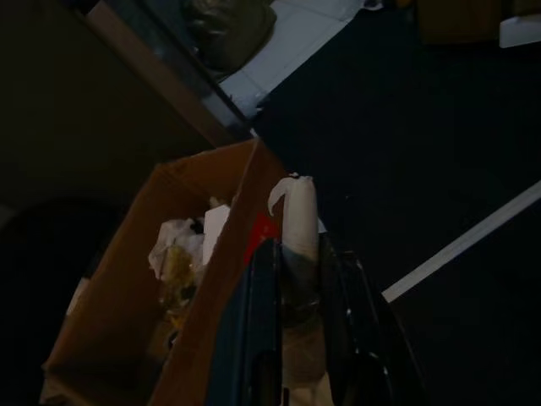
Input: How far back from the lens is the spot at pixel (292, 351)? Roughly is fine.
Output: 10 cm
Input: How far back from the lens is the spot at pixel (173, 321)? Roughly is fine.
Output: 58 cm
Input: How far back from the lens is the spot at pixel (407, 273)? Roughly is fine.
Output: 82 cm
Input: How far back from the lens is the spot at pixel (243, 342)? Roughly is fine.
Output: 7 cm
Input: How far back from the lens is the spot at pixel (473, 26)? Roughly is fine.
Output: 100 cm
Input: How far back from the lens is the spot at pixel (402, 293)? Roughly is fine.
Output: 80 cm
